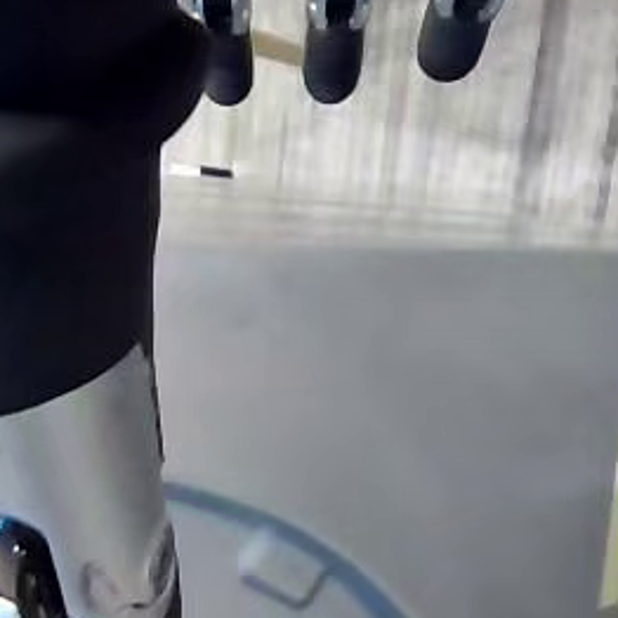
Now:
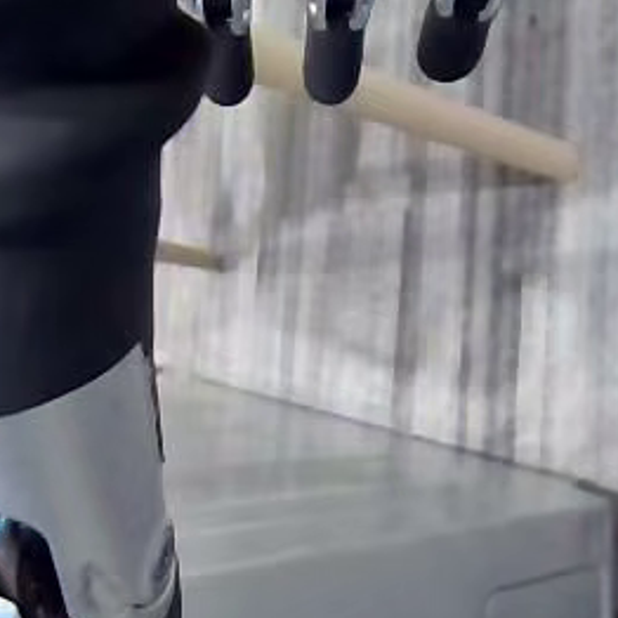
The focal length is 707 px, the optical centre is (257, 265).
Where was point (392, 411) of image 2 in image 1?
[515, 197]
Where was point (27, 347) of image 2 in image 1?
on the gripper
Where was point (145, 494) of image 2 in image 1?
on the gripper
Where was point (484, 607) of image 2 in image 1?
out of view
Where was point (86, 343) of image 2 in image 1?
on the gripper
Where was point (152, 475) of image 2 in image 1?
on the gripper
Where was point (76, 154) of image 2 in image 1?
on the gripper
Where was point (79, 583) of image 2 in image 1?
on the gripper
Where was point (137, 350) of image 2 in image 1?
on the gripper
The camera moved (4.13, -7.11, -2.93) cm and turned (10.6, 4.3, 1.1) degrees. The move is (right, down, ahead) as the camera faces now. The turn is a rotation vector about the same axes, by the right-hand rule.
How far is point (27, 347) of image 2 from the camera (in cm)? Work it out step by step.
Match in image 1: it moves with the camera, so can't triangulate
Depth by eye ~ 5.2 cm
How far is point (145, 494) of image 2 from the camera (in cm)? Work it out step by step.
Match in image 1: it moves with the camera, so can't triangulate
Depth by eye ~ 6.2 cm
